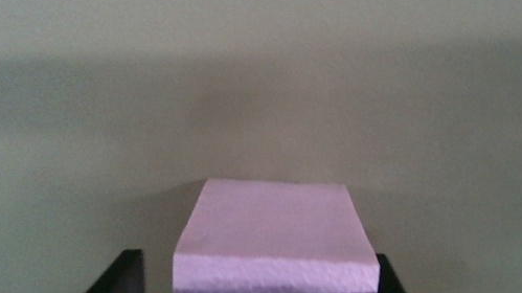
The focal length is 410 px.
the purple block distance from lens (inches) ... 4.4
end effector centering move for the purple block (inches; positive means left and down) ... -0.4, -1.0
